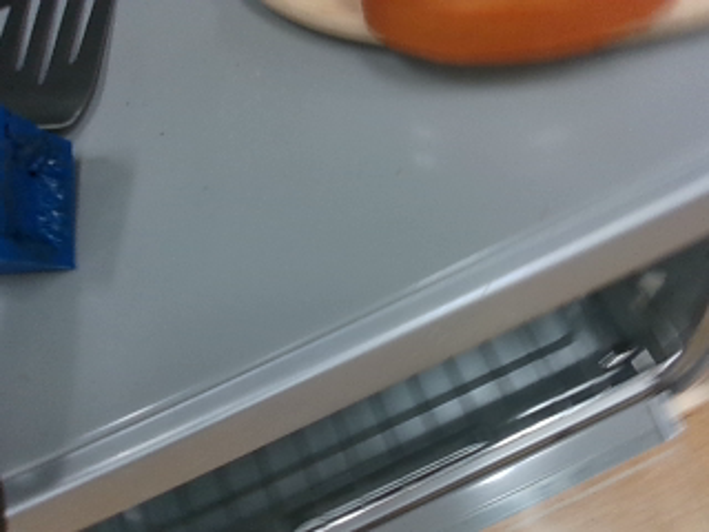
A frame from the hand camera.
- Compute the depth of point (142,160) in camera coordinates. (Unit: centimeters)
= 22.2
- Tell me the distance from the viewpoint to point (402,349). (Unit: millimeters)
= 195
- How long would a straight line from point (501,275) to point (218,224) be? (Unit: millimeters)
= 87
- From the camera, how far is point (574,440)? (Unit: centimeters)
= 34.3
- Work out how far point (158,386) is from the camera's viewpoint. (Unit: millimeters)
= 193
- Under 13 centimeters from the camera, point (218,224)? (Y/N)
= N
